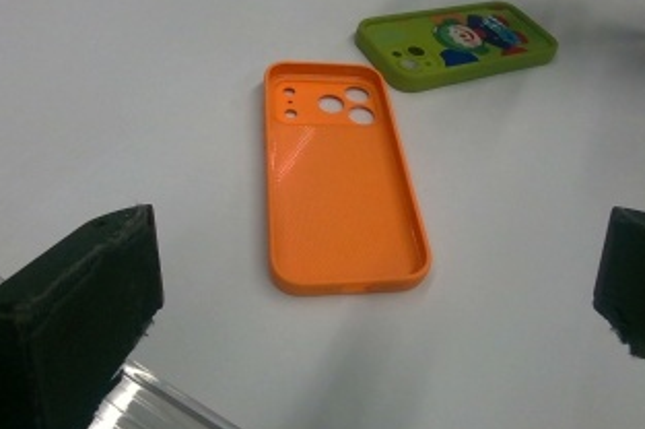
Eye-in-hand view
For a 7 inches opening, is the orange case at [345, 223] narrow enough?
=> Yes
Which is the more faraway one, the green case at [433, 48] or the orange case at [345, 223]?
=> The green case
